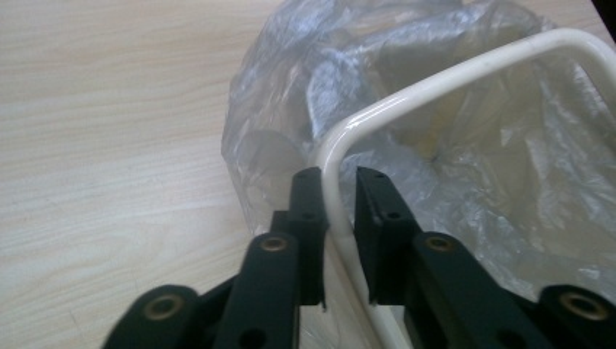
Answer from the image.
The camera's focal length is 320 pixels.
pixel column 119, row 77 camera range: 10.3 inches
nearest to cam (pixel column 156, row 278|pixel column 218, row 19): pixel column 156, row 278
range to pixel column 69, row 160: 9.4 inches
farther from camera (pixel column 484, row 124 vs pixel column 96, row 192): pixel column 96, row 192
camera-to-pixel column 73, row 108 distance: 9.8 inches
